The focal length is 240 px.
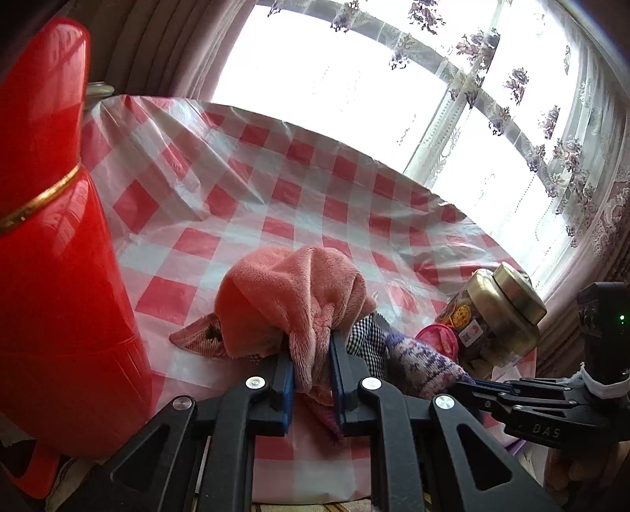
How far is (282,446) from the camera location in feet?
0.506

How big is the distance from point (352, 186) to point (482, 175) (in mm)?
520

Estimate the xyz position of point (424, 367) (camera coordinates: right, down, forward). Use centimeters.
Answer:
(9.2, 7.8, 17.1)

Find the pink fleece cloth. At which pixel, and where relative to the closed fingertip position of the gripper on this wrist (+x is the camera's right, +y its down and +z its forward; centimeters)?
(288, 299), offset (-1.0, -2.2, -2.2)

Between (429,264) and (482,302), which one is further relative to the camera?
(429,264)

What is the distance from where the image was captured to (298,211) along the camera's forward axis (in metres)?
0.467

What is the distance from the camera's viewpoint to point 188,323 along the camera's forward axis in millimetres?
208

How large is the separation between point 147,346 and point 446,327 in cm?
31.3

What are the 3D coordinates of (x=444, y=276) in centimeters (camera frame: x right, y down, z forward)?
(29.2, 1.0, 47.6)

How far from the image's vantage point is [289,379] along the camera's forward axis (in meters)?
0.083

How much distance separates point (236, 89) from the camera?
466mm

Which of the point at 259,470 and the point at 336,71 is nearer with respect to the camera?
the point at 259,470

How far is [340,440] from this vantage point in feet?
0.564

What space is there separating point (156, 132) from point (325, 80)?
0.438 m

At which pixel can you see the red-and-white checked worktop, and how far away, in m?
[244,205], 0.410 m

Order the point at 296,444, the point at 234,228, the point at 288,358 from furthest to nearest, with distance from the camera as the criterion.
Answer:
the point at 234,228, the point at 296,444, the point at 288,358

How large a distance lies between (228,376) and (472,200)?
2.880ft

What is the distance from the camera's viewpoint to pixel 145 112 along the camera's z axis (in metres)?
0.231

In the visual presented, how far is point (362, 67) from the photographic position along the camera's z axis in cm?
44.2
